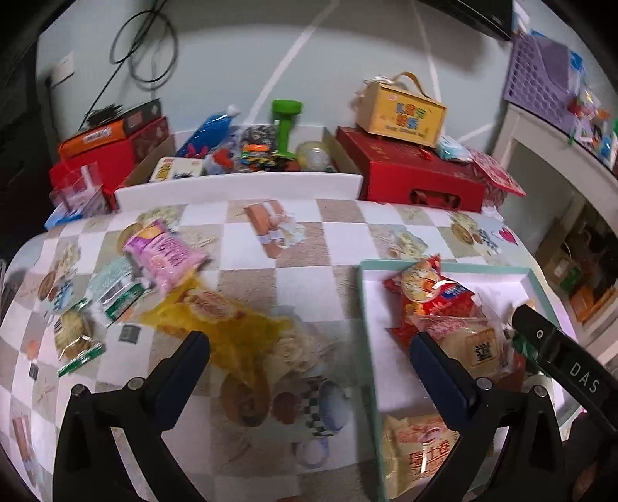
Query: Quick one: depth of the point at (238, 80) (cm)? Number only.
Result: 42.9
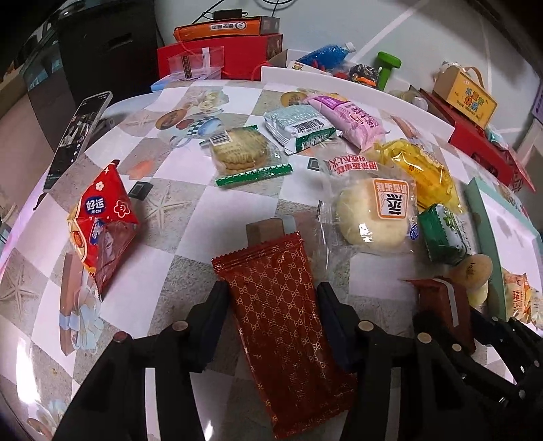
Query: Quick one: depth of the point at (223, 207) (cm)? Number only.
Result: 15.9
